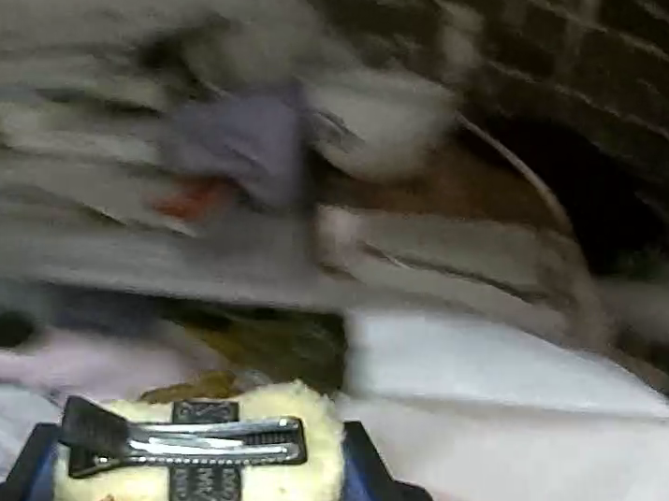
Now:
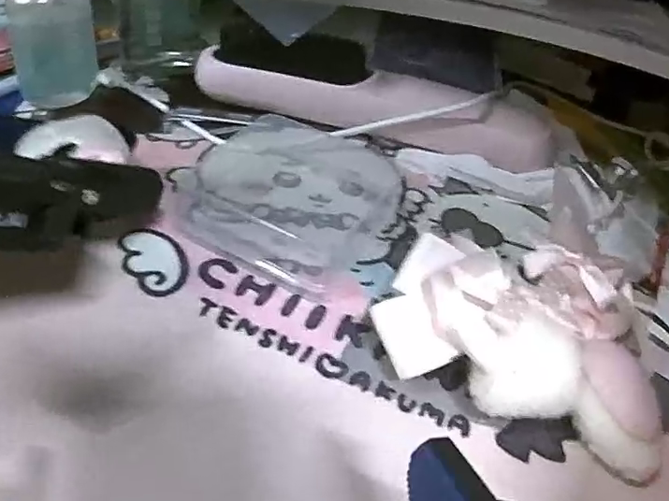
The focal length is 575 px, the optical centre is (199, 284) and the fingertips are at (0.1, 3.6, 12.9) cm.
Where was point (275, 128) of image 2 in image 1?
out of view
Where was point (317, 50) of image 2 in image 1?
[0, 321]
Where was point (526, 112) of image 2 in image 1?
[169, 349]
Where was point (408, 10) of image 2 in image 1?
[67, 279]
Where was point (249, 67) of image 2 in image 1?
out of view
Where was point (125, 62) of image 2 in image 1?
out of view
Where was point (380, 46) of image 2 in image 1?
[56, 300]
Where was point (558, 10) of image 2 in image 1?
[189, 268]
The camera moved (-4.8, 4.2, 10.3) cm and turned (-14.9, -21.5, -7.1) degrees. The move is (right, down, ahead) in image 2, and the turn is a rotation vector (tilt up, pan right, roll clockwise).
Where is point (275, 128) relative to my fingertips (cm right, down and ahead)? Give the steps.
Same point in image 1: out of view, so can't triangulate
Depth by eye ≈ 27.8 cm
Right of the camera ≈ 3.8 cm
Down from the camera ≈ -7.8 cm
Offset = (right, down, depth) - fingertips = (3.8, -7.8, 27.8) - (0.1, 3.6, 12.9) = (3.7, -11.4, 14.9) cm
Is that point where the fingertips would close? no
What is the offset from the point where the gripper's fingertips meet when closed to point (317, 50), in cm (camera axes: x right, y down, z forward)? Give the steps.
Same point in image 1: (0, 321)
Lens distortion: too large to triangulate
Depth by eye ≈ 27.7 cm
Right of the camera ≈ 6.2 cm
Down from the camera ≈ -12.1 cm
Offset = (right, down, depth) - fingertips = (6.2, -12.1, 27.7) - (0.1, 3.6, 12.9) = (6.1, -15.7, 14.8) cm
Is that point where the fingertips would close? no
